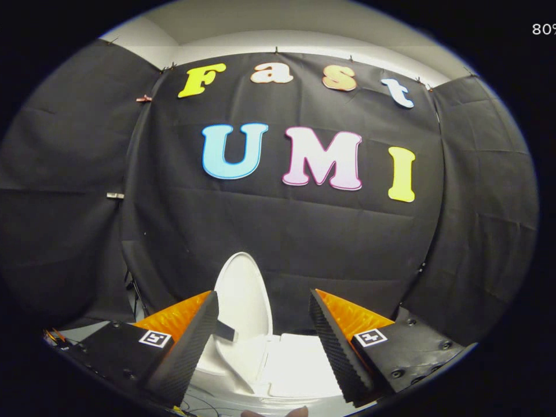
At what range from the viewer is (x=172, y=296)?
3.129 ft

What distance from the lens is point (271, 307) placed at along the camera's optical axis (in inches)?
35.34

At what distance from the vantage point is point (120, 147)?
0.72m

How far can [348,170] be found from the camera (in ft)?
2.67

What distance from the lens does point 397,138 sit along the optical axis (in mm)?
777

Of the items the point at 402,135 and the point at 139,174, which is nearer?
the point at 402,135

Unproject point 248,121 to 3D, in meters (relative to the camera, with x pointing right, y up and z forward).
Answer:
(-0.141, 0.505, 0.835)

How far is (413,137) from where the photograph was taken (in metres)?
0.76

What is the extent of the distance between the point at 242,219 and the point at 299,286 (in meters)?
0.49

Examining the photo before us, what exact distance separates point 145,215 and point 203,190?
1.418ft

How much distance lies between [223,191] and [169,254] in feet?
1.75

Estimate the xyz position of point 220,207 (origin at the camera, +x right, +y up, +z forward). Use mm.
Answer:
(-274, 9, 870)

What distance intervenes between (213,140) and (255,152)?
231mm

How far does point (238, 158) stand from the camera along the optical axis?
847mm

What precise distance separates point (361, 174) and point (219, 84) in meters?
0.98

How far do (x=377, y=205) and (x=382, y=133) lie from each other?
441mm

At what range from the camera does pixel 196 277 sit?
91.5 centimetres

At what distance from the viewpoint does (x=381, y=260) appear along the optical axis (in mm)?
818

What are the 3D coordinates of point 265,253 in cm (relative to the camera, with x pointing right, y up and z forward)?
(-5.8, -24.7, 87.4)
